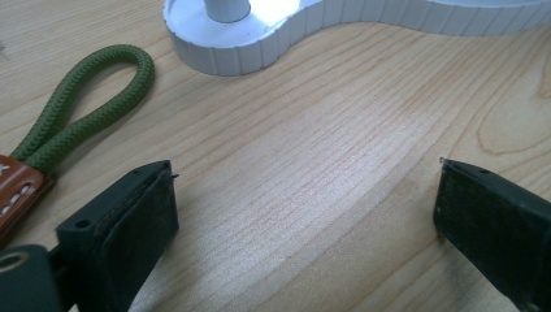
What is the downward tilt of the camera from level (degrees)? roughly 63 degrees
